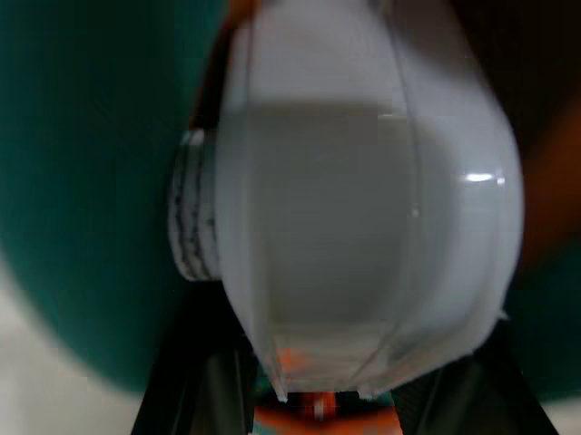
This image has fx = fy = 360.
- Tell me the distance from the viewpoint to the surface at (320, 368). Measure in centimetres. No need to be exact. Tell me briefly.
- 7 cm or so.
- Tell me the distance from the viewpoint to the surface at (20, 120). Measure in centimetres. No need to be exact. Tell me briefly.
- 5 cm or so.
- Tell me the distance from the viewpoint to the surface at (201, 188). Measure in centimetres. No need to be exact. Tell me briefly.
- 5 cm or so.
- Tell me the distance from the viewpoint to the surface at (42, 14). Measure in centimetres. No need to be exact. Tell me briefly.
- 4 cm or so.
